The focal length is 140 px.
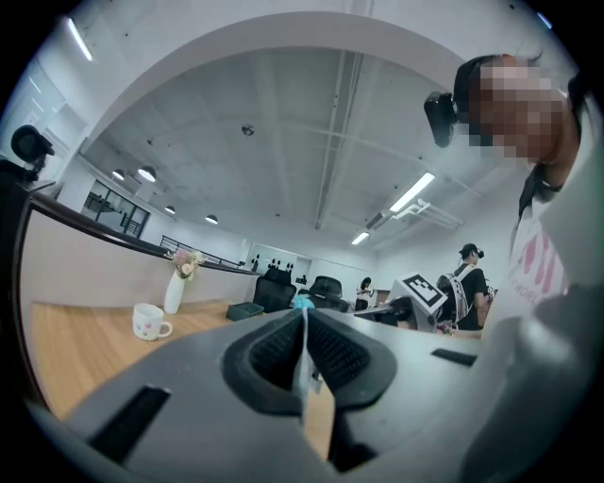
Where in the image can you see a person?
(470, 276)

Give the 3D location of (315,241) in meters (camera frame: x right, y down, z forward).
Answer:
(0.516, 0.062, 5.355)

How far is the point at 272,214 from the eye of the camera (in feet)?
18.23

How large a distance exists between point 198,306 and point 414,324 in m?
0.98

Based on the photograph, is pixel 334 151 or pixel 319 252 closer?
pixel 334 151

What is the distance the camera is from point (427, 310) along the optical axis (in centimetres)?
12.2

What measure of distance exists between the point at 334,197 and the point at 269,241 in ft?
9.30

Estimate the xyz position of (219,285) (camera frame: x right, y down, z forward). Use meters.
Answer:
(-0.643, 0.352, 0.994)

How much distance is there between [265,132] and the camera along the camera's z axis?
2.43 meters

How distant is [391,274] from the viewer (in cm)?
430.7

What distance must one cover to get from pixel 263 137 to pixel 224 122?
0.96m

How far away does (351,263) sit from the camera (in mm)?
5169

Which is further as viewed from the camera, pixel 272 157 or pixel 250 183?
pixel 250 183

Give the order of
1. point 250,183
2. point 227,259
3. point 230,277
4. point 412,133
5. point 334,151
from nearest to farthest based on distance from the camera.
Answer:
point 230,277, point 412,133, point 334,151, point 250,183, point 227,259

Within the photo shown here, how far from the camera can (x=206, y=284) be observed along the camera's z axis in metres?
0.83

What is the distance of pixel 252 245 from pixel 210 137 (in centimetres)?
371.4

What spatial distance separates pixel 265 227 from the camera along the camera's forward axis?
551.3 centimetres

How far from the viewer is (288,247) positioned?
5.19 m
